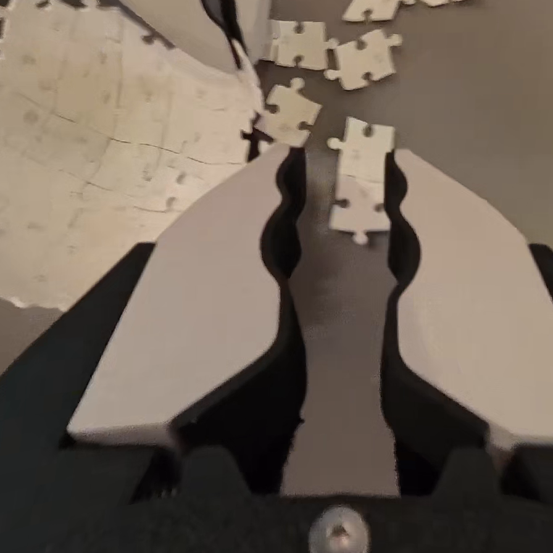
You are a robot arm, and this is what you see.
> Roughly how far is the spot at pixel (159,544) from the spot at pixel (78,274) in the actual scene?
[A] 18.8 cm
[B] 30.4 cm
[A]
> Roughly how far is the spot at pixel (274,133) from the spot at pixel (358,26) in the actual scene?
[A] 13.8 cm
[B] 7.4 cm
[B]
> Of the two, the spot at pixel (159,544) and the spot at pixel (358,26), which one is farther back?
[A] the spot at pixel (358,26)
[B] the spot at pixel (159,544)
[A]
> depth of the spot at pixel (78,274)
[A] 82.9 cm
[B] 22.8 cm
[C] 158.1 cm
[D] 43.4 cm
[B]
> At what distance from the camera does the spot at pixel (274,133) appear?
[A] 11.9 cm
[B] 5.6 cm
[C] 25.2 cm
[C]
